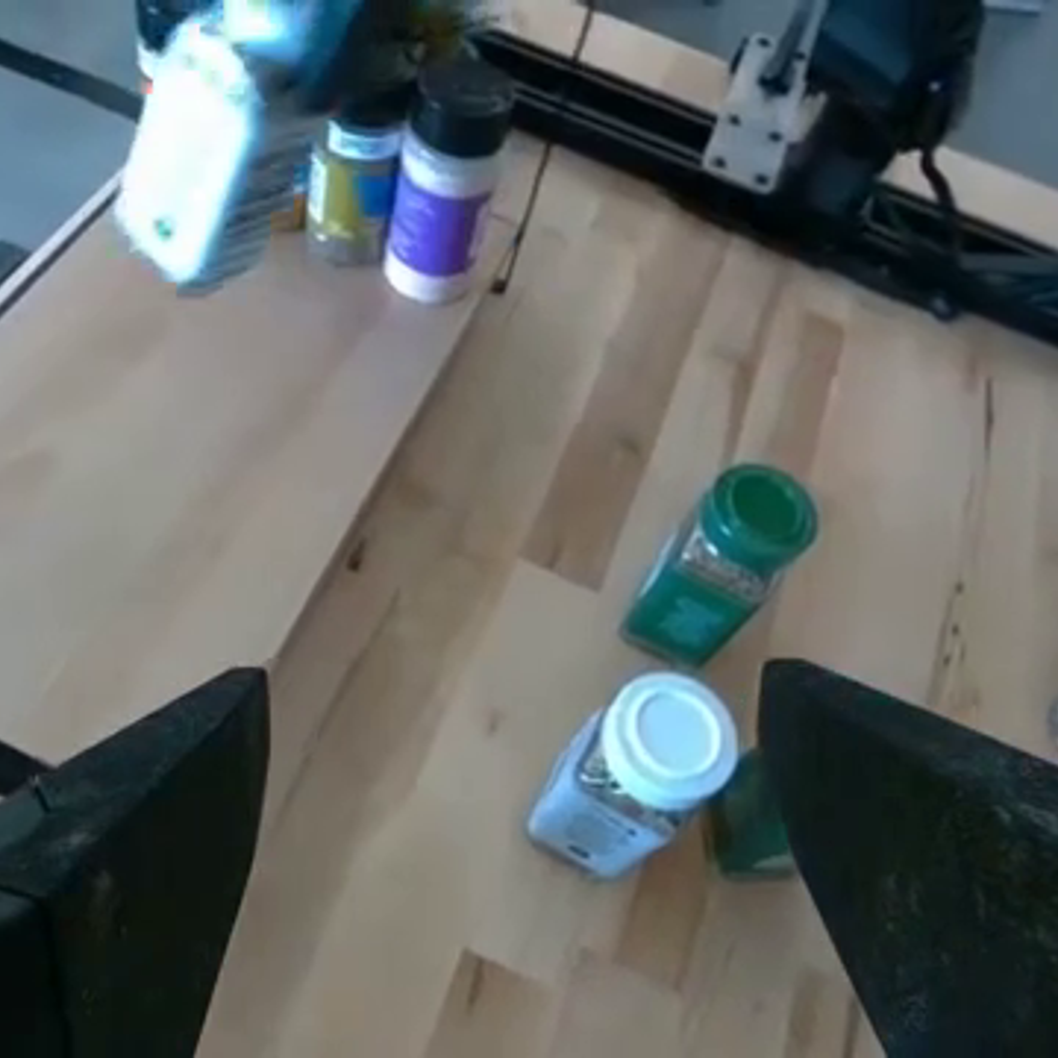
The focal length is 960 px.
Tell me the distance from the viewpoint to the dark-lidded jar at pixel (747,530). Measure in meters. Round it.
About 0.37 m.
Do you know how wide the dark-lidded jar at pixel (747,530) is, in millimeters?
I'd put it at 45 mm.
